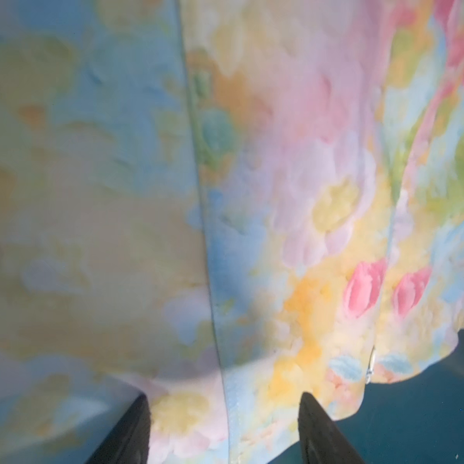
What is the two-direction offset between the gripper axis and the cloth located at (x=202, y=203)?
left 0.7 cm, up 6.2 cm
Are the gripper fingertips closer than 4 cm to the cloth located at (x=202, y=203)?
nope
